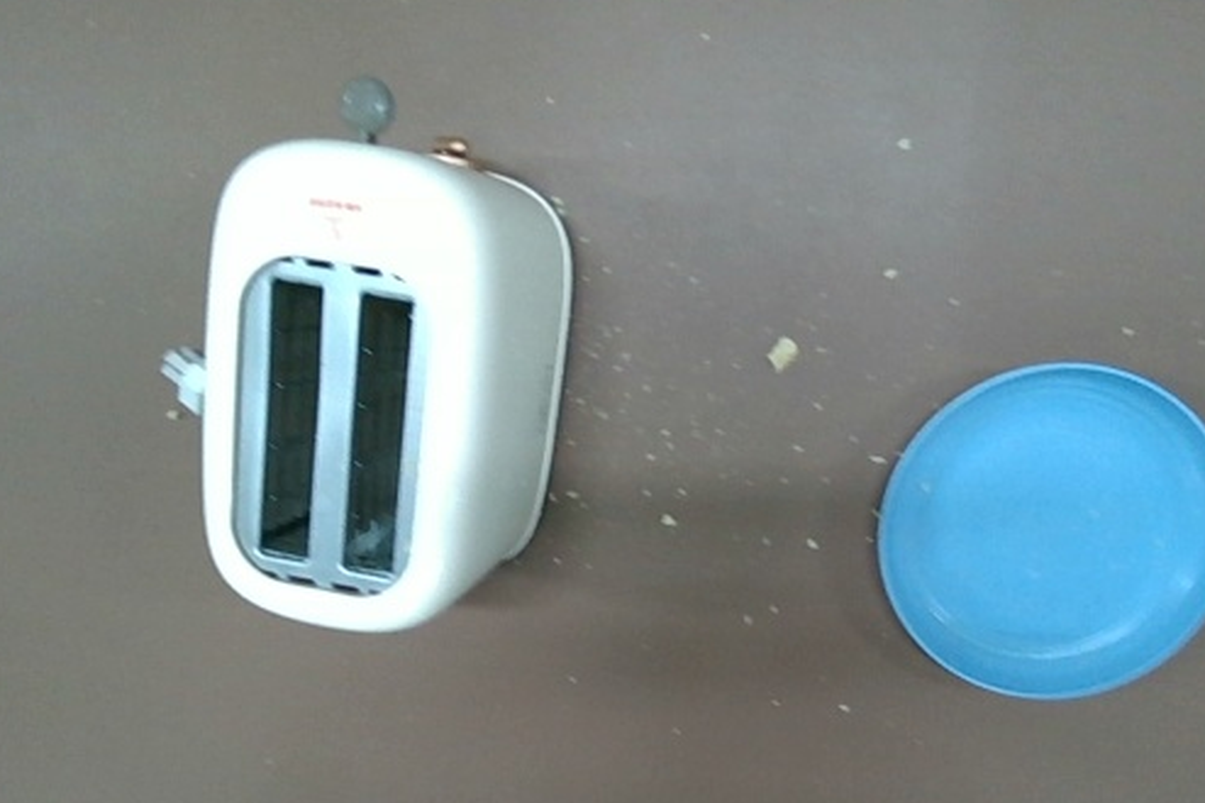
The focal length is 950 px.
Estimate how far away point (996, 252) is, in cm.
52.9
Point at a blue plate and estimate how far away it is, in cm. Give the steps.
Location: (1057, 535)
Edges: (1058, 364), (1058, 696)
Apparent size = 696 - 364 = 332 px
Actual size: about 19.8 cm
Distance from the camera = focal length * actual size / apparent size = 950 * 19.8 / 332 = 56.7 cm
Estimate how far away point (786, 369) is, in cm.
55.6
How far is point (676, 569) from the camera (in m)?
0.59
